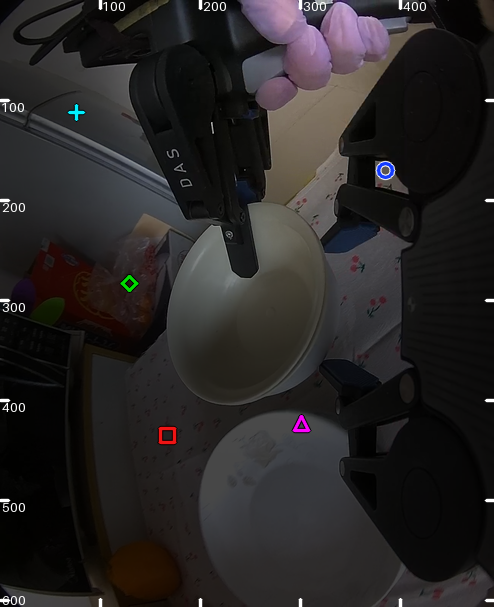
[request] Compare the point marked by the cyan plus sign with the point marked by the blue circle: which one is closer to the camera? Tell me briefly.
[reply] That's the point marked by the blue circle.
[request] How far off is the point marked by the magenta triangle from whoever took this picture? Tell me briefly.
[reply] 165 millimeters.
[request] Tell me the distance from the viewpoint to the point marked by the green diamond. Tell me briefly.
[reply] 641 millimeters.
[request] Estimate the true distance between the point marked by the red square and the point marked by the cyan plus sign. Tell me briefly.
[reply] I get 852 millimeters.
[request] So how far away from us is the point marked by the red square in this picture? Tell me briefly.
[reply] Estimated at 333 millimeters.
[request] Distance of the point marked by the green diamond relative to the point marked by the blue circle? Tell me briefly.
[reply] Around 608 millimeters, point to point.
